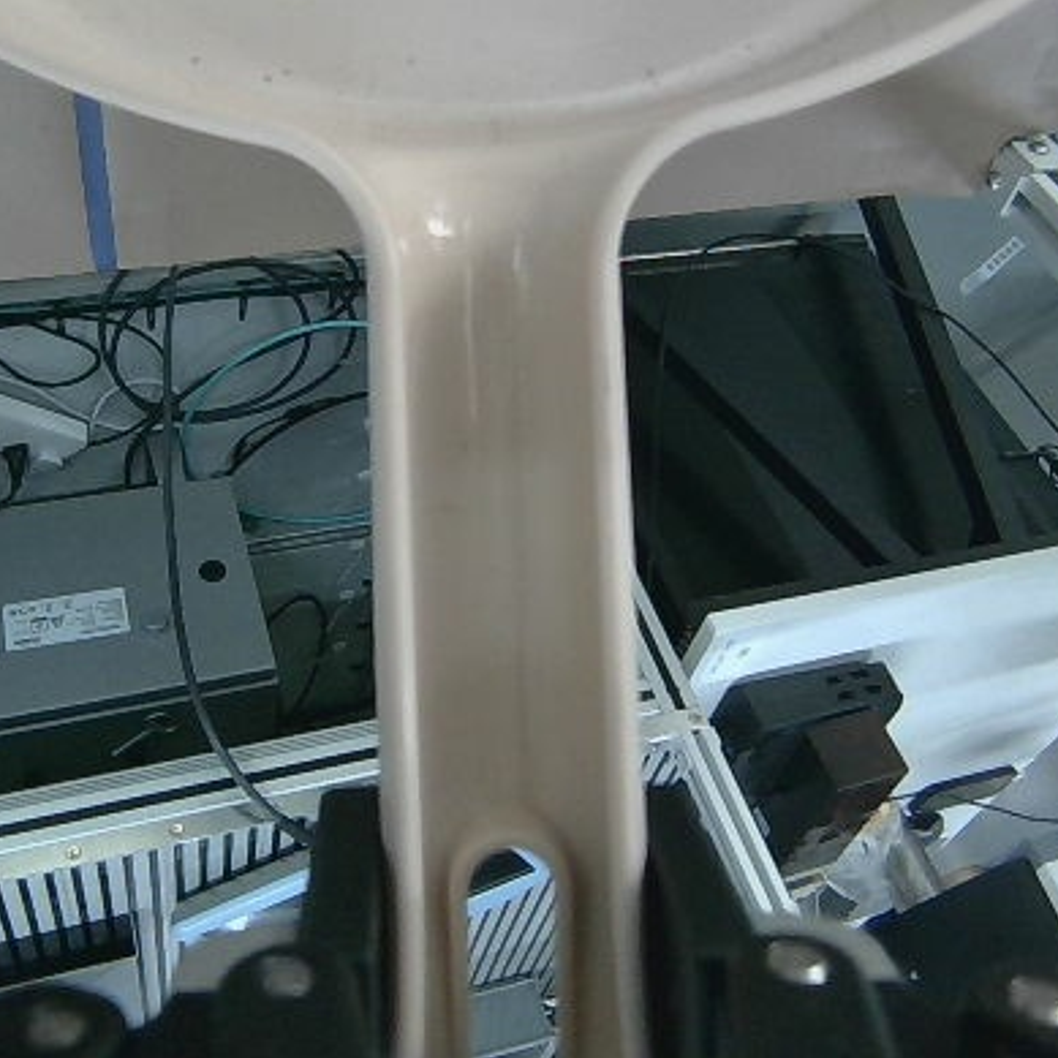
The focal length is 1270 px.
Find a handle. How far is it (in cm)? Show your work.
Position in the image: (507, 667)
Edges: (379, 608), (629, 603)
Span in the image = √((629 − 379)² + (608 − 603)²) = 250 px
Actual span ≈ 3.0 cm
Distance from the camera = focal length × actual span / span in the image = 1270 × 3.0 / 250 = 15.2 cm
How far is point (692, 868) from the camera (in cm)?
13.4
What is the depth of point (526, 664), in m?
0.157
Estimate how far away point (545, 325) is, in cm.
16.2
